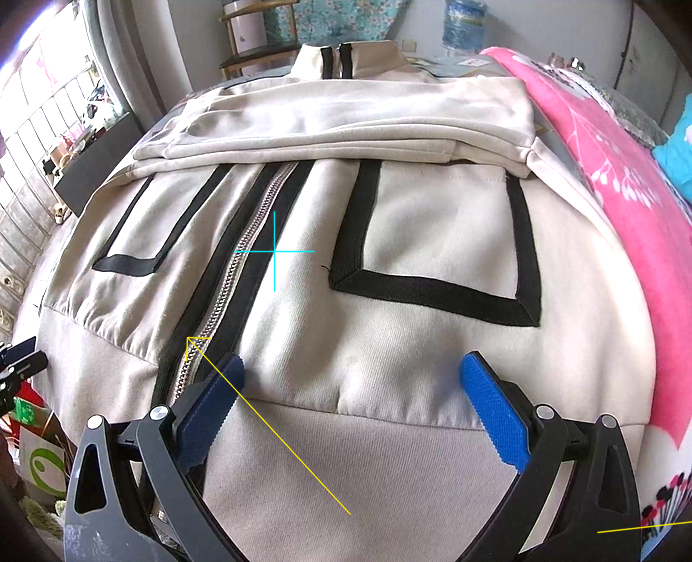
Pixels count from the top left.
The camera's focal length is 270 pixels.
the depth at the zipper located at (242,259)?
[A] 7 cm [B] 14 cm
B
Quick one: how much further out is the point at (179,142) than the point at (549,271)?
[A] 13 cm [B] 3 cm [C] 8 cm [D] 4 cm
C
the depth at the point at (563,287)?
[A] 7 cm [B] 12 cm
B
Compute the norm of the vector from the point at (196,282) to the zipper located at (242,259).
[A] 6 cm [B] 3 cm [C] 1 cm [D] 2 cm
B
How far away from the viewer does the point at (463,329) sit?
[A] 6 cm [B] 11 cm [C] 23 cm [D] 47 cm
B
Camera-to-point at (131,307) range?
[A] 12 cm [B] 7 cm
A
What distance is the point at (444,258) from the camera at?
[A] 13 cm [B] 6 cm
A
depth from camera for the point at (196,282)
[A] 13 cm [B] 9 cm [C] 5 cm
A
